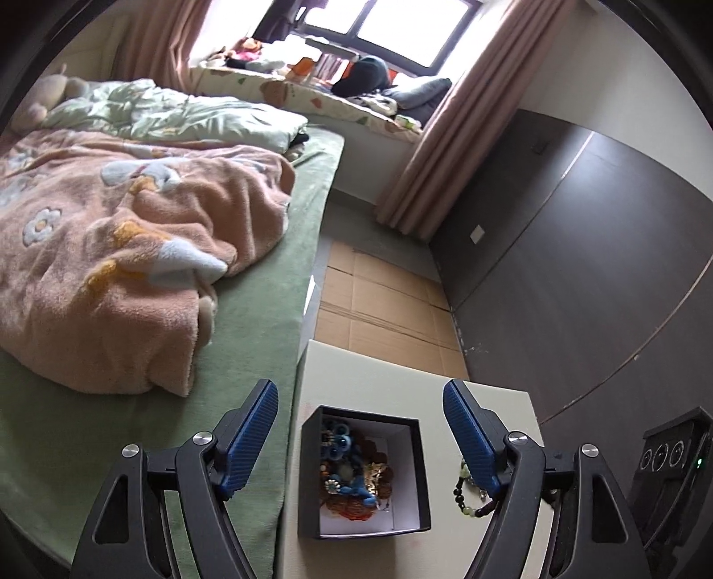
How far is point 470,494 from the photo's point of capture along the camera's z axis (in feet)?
0.886

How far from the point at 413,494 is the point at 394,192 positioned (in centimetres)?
155.6

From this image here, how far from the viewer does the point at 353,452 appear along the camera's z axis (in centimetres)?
23.5

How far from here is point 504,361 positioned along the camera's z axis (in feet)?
3.135

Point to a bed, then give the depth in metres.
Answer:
[134,223], 0.204 metres

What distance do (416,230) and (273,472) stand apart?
173.3 centimetres

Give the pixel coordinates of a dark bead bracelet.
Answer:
[468,495]

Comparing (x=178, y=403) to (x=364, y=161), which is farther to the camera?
(x=364, y=161)

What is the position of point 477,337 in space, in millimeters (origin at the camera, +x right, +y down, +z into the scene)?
(535, 123, 1149)

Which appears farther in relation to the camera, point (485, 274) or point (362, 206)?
point (362, 206)

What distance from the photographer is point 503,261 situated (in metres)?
1.115

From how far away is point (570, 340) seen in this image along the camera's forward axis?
69.6 cm

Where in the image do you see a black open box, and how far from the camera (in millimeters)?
[424,481], 214 millimeters

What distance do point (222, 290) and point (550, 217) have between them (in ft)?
3.852

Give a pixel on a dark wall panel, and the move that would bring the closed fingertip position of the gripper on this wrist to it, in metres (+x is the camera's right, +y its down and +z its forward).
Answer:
(579, 245), offset (0.792, -0.265, 0.597)

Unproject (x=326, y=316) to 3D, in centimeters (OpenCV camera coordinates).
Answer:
(-12.1, 2.6, 102.5)

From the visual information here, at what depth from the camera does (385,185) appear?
1625 mm

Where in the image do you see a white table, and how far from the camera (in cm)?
(379, 379), 34.9 cm

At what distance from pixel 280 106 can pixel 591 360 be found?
6.169ft

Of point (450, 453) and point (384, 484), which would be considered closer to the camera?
point (384, 484)

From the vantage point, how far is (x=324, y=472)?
0.206m

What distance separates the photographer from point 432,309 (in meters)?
1.353
